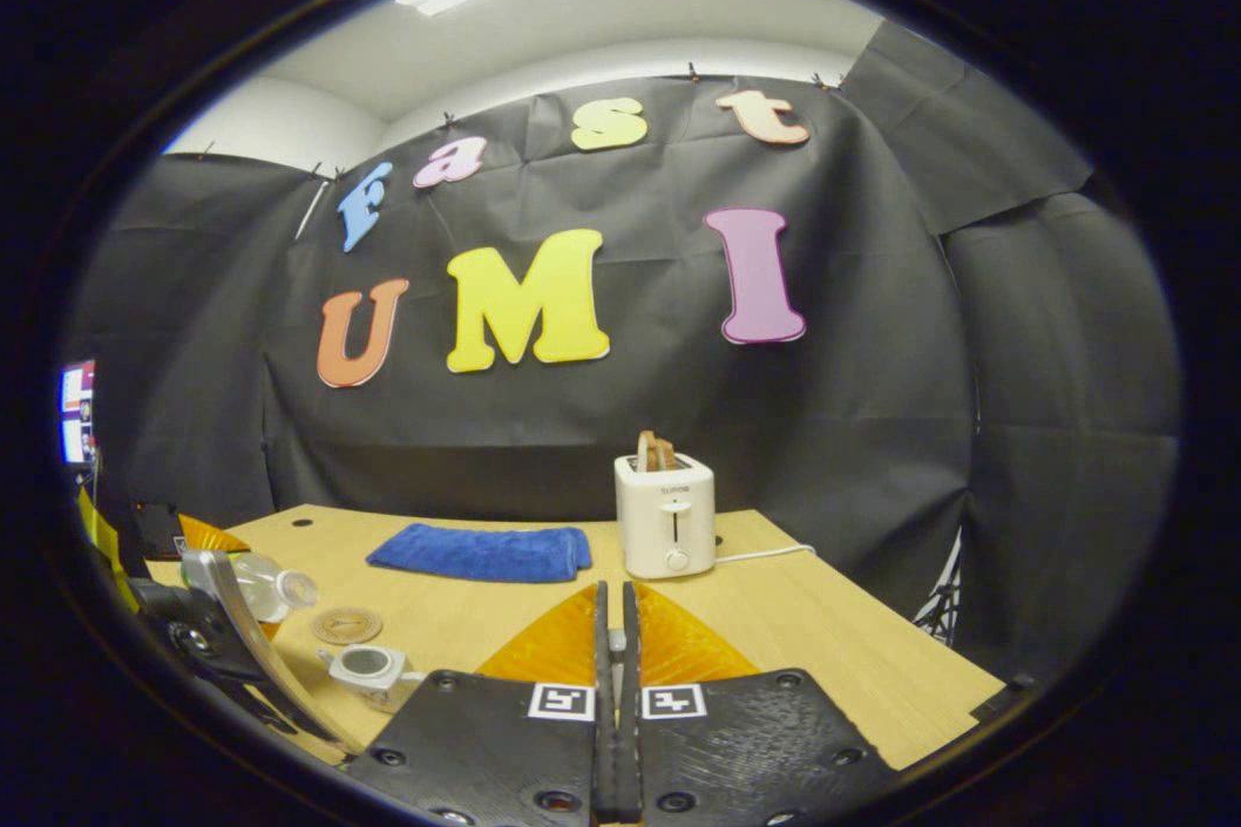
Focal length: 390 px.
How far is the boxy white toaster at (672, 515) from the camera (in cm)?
53.2
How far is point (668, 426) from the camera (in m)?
0.727
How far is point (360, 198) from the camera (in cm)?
81.8
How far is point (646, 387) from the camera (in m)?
0.717
